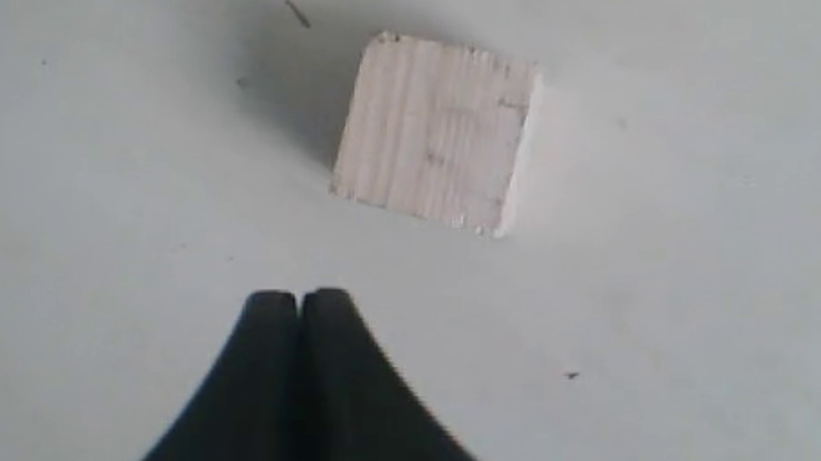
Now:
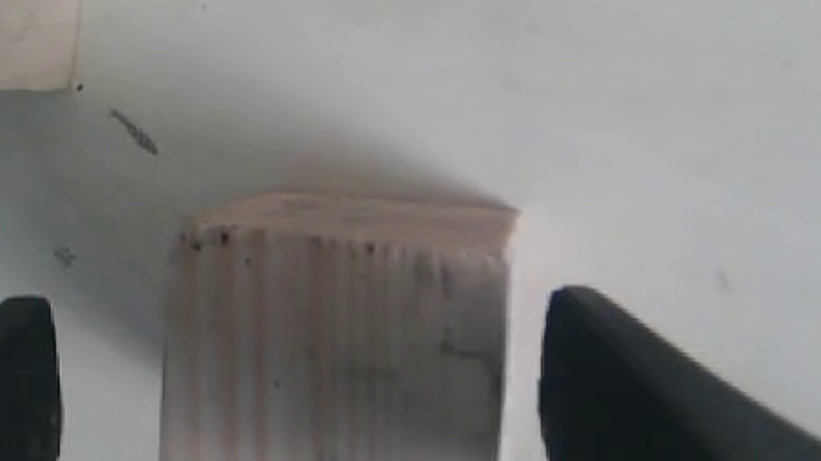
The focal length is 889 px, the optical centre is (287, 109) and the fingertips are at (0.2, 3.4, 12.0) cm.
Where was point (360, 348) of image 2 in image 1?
[457, 98]
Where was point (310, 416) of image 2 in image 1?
[425, 130]
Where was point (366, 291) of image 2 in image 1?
[466, 71]
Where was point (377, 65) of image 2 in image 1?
out of view
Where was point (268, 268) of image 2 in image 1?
[417, 56]
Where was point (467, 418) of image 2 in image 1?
[505, 136]
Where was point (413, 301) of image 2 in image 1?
[489, 78]
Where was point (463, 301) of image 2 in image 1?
[514, 81]
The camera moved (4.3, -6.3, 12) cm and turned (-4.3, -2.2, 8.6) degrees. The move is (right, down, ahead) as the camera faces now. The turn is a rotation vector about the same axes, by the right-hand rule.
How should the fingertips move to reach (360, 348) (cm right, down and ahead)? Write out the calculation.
Same point in image 1: (457, 98)
Lens distortion: small
Without the rotation = (457, 98) rotated by (4.3, 2.2, -8.6) degrees = (485, 3)
Parallax in y = 3 - 348 = -345 px
Pixels from centre = 3 - 109 = -106 px
Depth = (focal length × move down - pixels from centre × move ahead) / parallax = (889 × (-6.3) - (-106) × 12) / (-345) = (-5600.7 - (-1272)) / (-345) = -4328.7 / (-345) = 12.5 cm
Right of the camera = (x - centre x) × depth / focal length = (360 - 287) × 12.5 / 889 = 1.0 cm
Down from the camera = (y - centre y) × depth / focal length = (348 - 109) × 12.5 / 889 = 3.4 cm
Offset = (right, down, depth) - fingertips = (1.0, 3.4, 12.5) - (0.2, 3.4, 12.0) = (0.8, 0.0, 0.5) cm
Between the fingers? maybe
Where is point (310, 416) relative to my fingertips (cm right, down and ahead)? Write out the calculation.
Same point in image 1: (425, 130)
Lens distortion: small
Without the rotation = (425, 130) rotated by (4.3, 2.2, -8.6) degrees = (457, 40)
Parallax in y = 40 - 416 = -376 px
Pixels from centre = 40 - 109 = -69 px
Depth = (focal length × move down - pixels from centre × move ahead) / parallax = (889 × (-6.3) - (-69) × 12) / (-376) = (-5600.7 - (-828)) / (-376) = -4772.7 / (-376) = 12.7 cm
Right of the camera = (x - centre x) × depth / focal length = (310 - 287) × 12.7 / 889 = 0.3 cm
Down from the camera = (y - centre y) × depth / focal length = (416 - 109) × 12.7 / 889 = 4.4 cm
Offset = (right, down, depth) - fingertips = (0.3, 4.4, 12.7) - (0.2, 3.4, 12.0) = (0.1, 1.0, 0.7) cm
Between the fingers? maybe
